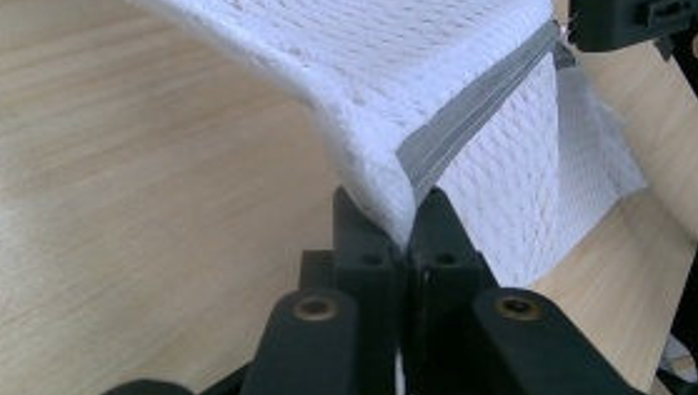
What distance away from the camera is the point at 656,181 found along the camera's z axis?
37.1 cm

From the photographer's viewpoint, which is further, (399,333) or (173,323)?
(173,323)

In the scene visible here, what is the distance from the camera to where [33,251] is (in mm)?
116

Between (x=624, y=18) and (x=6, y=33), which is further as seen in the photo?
(x=624, y=18)

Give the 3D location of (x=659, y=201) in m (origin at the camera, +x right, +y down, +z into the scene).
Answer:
(0.204, 0.002, 0.363)

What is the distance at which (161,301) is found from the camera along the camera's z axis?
13.1cm

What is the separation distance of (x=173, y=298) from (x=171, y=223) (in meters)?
0.019

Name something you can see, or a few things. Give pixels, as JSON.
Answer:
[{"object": "grey zipper", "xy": [471, 113]}]

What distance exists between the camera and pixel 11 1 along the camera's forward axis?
0.129m

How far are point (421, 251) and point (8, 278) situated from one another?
0.088 metres

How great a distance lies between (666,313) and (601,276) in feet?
0.229

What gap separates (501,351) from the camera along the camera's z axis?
0.210 feet

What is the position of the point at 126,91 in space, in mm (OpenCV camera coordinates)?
(-59, -28, 142)

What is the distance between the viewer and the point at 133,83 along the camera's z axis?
14.4 cm

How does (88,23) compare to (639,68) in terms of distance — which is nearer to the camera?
(88,23)

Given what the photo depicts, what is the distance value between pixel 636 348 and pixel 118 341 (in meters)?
0.254

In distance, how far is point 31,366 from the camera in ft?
0.360

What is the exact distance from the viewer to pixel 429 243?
0.280 feet
